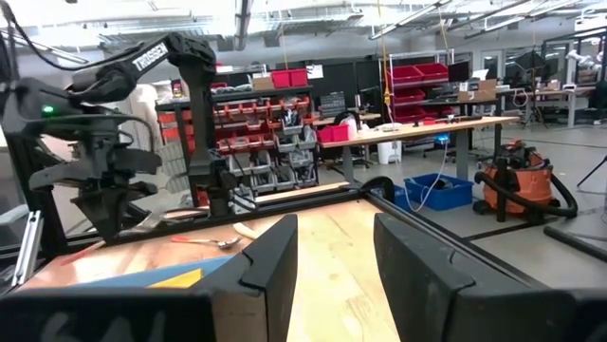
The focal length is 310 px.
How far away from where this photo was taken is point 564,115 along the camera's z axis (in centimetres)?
505.0

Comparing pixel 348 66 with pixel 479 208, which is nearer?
pixel 479 208

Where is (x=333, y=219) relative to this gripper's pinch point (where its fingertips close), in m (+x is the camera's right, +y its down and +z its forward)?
(0.053, 0.089, 0.573)

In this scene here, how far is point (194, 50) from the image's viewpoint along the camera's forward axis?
0.646 metres

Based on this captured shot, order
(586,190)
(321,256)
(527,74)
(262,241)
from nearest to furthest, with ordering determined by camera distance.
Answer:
(262,241), (321,256), (586,190), (527,74)

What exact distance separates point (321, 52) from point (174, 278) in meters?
5.015

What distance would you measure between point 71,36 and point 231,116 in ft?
11.729

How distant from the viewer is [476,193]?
274.8 cm

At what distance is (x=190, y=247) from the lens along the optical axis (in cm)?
62.8

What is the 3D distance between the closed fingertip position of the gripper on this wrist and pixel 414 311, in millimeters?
41

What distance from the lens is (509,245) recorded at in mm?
1945

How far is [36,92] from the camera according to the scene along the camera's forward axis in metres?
0.391

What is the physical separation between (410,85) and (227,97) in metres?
2.383

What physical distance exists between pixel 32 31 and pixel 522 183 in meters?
5.619

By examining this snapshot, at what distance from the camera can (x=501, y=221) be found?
7.492ft

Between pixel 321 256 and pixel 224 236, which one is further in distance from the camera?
pixel 224 236

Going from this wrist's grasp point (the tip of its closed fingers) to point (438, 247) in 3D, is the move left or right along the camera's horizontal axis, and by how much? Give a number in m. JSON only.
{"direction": "right", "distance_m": 0.023}

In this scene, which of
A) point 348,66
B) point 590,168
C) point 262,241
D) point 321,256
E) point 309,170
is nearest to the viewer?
point 262,241

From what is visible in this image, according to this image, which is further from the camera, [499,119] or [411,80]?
[411,80]

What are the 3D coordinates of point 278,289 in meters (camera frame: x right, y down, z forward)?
(-0.006, 0.026, 0.069)

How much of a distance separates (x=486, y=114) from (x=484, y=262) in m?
3.638

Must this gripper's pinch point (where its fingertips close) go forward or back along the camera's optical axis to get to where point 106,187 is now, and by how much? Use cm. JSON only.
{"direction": "forward", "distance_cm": 32.5}

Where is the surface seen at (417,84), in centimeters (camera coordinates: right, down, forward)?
(134.6, -104.1, 365.5)

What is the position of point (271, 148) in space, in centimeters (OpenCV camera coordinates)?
(-24.7, -17.0, 229.1)

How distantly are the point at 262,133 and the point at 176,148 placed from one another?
2.590 feet

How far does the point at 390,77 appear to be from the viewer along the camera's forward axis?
3.662 m

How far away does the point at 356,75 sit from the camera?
14.855 ft
